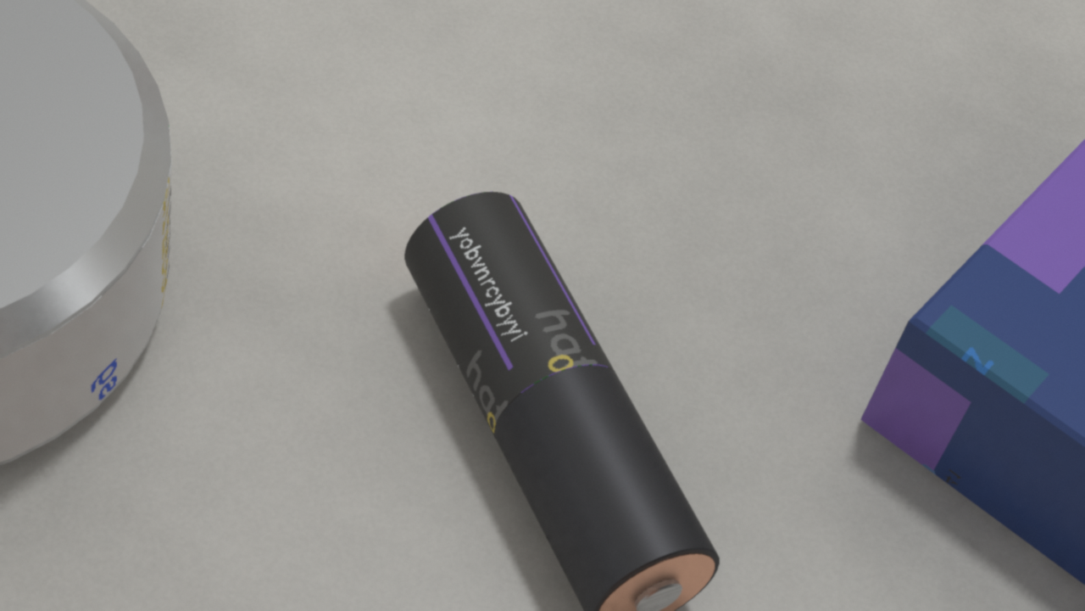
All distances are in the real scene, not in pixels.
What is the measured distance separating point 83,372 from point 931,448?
0.13m

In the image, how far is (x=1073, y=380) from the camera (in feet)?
1.03

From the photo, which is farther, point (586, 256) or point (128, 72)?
point (586, 256)

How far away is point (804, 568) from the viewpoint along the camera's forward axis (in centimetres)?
31.9

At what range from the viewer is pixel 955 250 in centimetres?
36.4

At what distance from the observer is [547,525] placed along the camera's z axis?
30.4 centimetres

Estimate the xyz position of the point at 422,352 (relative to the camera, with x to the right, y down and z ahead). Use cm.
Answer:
(-1.9, 0.8, 33.3)

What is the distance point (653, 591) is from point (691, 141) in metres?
0.10

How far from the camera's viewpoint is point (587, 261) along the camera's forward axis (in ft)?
1.15

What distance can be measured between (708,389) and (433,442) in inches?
1.84

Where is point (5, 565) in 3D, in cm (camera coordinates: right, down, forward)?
(-7.7, 3.7, 29.8)

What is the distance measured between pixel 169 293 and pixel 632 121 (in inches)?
3.57

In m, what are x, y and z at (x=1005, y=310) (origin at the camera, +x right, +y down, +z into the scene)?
(0.071, 0.001, 0.320)

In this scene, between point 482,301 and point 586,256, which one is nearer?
point 482,301

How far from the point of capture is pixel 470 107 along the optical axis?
1.205 feet

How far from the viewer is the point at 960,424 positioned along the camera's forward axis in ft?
1.06

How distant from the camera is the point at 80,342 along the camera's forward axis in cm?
29.6

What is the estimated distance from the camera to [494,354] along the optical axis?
31.3 cm
